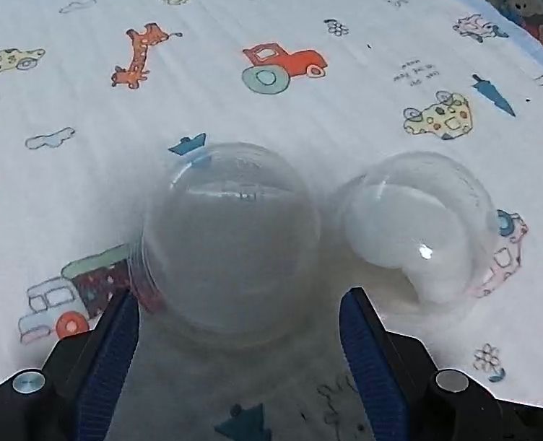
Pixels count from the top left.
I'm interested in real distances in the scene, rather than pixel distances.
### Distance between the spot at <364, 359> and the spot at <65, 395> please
Estimated: 6.6 cm.

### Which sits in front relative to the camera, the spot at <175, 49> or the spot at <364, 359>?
It looks like the spot at <364, 359> is nearer.

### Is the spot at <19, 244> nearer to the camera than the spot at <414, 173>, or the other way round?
The spot at <19, 244> sits closer.

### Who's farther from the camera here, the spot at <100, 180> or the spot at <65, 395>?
That would be the spot at <100, 180>.

